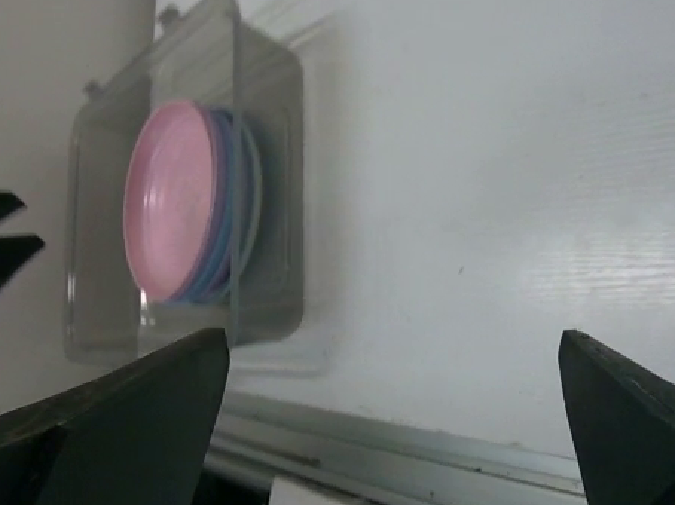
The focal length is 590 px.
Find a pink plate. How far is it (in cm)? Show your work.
Position in the image: (170, 181)
Endpoints: (169, 104), (169, 297)
Size in pixels = 297 - 104 = 193 px
Physical size ≈ 18.8 cm
Distance from the camera = focal length * physical size / size in pixels = 590 * 18.8 / 193 = 57.5 cm
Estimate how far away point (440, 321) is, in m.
0.397
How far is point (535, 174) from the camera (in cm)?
34.9
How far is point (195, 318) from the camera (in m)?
0.652
